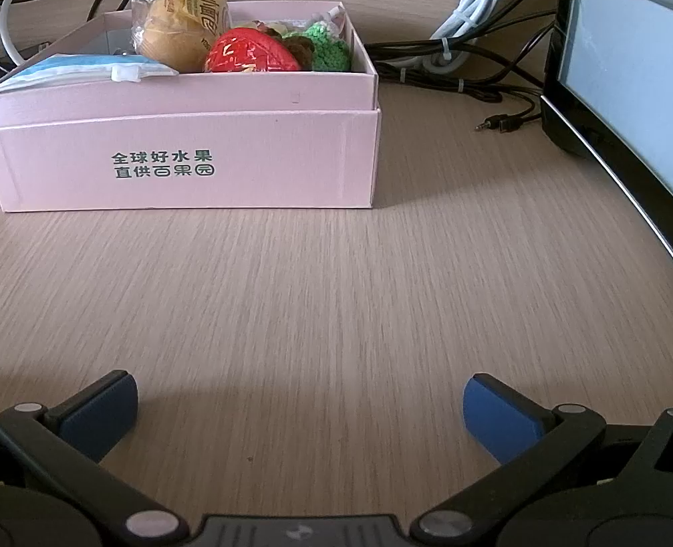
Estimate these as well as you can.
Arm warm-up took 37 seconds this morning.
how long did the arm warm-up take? 37 seconds
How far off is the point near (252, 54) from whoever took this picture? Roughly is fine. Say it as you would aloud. two hundred four millimetres
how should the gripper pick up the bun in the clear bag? Grip it lightly from the sides so the soft bun doesn't get squashed.
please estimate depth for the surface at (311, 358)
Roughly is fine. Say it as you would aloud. one hundred sixty-nine millimetres
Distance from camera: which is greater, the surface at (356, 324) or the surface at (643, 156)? the surface at (643, 156)
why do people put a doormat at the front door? To wipe dirt and water off shoes before coming inside.
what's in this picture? A gripper with blue pads faces a wood-grain desk holding an open pink box of assorted items, with cables and part of a screen nearby.
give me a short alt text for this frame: Robot gripper over a desk with a filled pink box at the back.
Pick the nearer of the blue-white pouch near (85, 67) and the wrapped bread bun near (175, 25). the blue-white pouch
